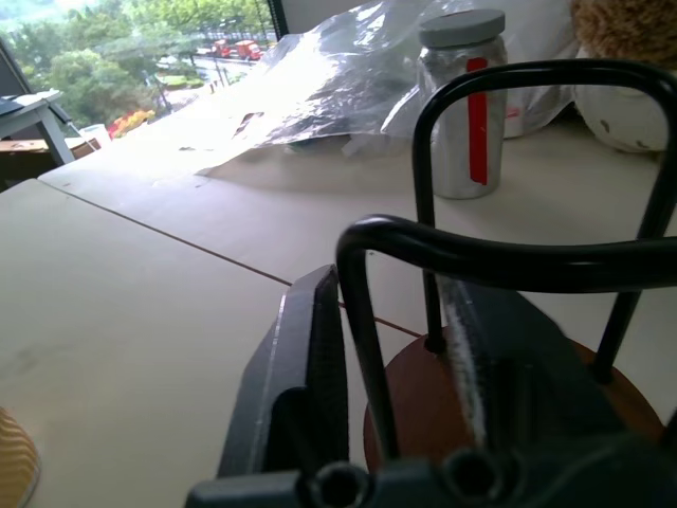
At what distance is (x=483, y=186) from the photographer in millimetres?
327

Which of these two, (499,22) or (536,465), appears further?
(499,22)

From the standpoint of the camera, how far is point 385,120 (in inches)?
16.11

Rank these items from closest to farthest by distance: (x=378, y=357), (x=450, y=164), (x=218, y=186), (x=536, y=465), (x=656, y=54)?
(x=536, y=465), (x=378, y=357), (x=656, y=54), (x=450, y=164), (x=218, y=186)

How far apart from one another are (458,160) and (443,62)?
0.071m

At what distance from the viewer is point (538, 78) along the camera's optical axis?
0.098m

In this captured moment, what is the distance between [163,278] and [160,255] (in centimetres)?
4.0

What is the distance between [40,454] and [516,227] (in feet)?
1.030

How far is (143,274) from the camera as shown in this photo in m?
0.342

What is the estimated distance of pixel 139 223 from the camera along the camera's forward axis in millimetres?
426

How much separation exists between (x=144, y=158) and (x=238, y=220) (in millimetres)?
268

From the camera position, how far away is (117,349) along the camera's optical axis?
0.270m

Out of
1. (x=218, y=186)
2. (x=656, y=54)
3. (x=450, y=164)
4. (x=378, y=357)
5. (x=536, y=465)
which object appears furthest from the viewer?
(x=218, y=186)

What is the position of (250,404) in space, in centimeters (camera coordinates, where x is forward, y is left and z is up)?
(6.5, 1.3, -2.4)

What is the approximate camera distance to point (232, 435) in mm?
64

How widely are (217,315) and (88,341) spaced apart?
0.091 metres

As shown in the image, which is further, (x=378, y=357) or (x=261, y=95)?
(x=261, y=95)

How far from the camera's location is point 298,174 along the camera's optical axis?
17.36 inches

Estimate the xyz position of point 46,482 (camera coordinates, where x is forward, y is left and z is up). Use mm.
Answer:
(197, 137, -109)

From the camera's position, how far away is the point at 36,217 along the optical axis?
0.475 metres

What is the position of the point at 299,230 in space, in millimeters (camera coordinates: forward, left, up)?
(355, 28, 20)

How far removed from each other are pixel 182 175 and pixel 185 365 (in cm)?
31.4

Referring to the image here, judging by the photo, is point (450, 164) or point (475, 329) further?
point (450, 164)
